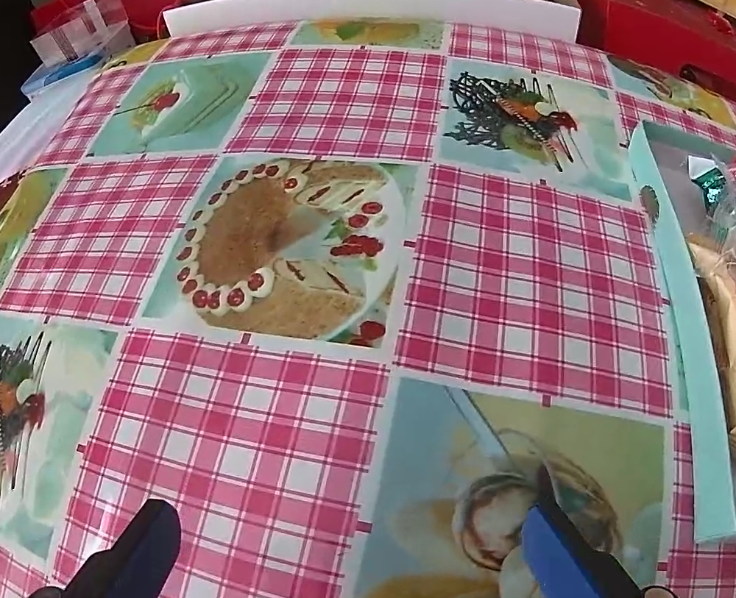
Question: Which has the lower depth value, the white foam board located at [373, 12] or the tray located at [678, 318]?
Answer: the tray

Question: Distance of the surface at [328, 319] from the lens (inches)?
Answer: 7.5 inches

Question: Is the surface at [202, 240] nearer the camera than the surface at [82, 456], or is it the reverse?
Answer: the surface at [82, 456]

